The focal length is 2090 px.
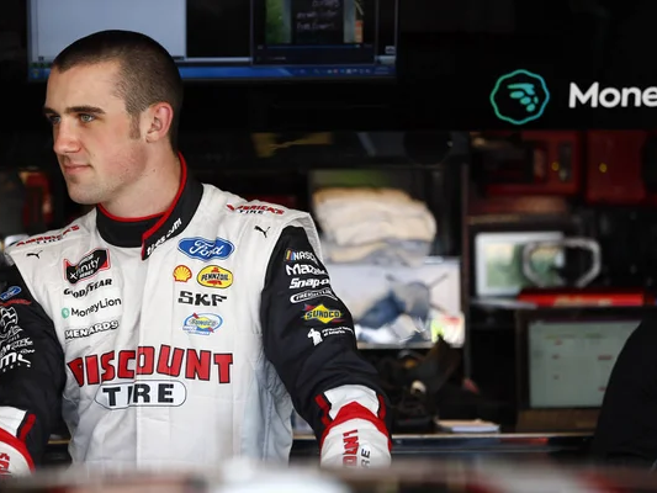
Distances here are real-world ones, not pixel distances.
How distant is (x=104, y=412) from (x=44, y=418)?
28cm

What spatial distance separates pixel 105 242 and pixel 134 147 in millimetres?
248

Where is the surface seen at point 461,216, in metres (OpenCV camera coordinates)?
(0.54, -0.12, 8.48)

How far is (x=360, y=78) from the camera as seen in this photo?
220 inches

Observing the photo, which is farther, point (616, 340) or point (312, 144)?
point (616, 340)

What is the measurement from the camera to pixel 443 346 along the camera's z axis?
707 cm

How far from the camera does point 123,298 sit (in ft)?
13.2

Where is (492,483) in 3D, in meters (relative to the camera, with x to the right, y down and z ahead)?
(0.15, 0.21, 1.89)

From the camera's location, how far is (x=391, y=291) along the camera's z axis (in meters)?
8.15

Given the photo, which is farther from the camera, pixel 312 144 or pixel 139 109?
pixel 312 144

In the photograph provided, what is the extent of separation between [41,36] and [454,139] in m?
2.43

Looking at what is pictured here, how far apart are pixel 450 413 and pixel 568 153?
290 cm

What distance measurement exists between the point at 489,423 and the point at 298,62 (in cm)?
142

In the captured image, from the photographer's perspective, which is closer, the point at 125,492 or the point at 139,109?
the point at 125,492

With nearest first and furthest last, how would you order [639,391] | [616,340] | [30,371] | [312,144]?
[30,371]
[639,391]
[312,144]
[616,340]

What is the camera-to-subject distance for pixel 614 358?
7142 mm

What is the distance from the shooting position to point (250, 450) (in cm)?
400

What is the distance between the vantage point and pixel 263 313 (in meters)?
3.97

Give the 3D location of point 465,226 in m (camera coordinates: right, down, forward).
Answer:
(0.56, -0.08, 8.55)

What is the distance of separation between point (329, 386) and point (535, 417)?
11.2ft

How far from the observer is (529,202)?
9.72 meters

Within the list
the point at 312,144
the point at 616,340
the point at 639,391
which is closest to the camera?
the point at 639,391

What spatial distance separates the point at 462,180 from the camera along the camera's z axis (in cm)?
858
